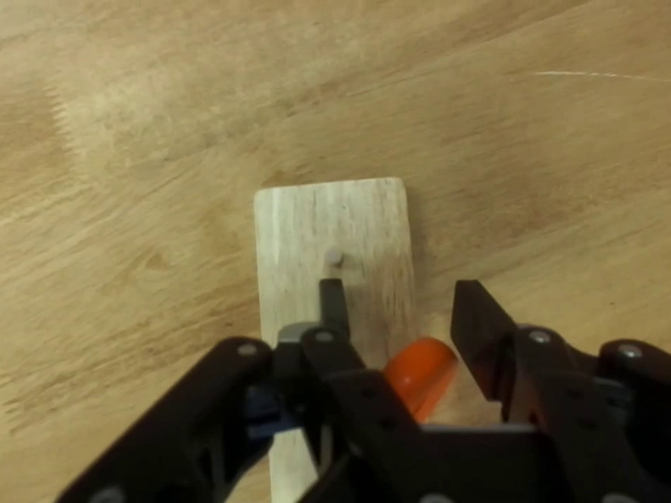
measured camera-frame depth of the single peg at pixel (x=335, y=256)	17.8 cm.
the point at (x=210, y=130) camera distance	19.6 cm.
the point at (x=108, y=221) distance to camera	19.1 cm.
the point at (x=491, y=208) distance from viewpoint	19.4 cm.
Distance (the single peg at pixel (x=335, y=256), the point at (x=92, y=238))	9.3 cm.
